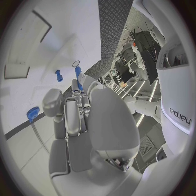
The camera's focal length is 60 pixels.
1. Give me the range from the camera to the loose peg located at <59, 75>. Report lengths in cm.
10 cm.
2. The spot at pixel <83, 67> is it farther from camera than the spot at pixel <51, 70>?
Yes.
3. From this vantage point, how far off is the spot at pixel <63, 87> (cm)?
20 cm.
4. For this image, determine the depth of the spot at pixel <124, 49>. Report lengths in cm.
109 cm.
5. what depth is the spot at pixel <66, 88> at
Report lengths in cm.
23 cm.
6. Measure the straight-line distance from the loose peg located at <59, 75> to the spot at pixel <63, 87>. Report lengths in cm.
11 cm.
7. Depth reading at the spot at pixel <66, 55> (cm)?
9 cm.
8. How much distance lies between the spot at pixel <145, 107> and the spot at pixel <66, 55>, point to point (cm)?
49 cm.
